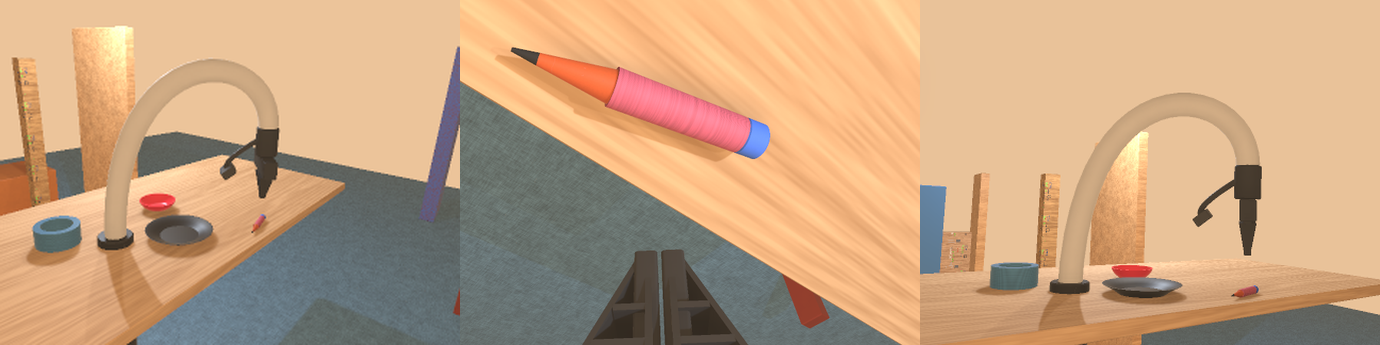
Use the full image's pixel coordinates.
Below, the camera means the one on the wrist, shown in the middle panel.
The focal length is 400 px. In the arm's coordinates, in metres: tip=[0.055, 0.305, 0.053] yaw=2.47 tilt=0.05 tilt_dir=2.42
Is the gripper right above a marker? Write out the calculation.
Marker: at (658, 104)
Going straight down, the gripper lands at: (646, 120)
Gap right in the image ≈ 0.005 m
Gap up in the image ≈ 0.009 m
Image right, in the arm's axes = (cos(yaw), sin(yaw)) = (cos(2.47), sin(2.47)) = (-0.783, 0.622)
Image up, in the arm's axes = (-sin(yaw), cos(yaw)) = (-0.622, -0.783)
Move = gap right · image right + gap up · image up = 0.005 · (-0.783, 0.622) + 0.009 · (-0.622, -0.783) = (-0.010, -0.004) m
Goal = tip + move = (0.055, 0.305) + (-0.010, -0.004) = (0.045, 0.301) m
Length of the move = √((-0.010)² + (-0.004)²) = 0.011 m
Lined up (within 0.02 m)? 0.011 < 0.02, so yes
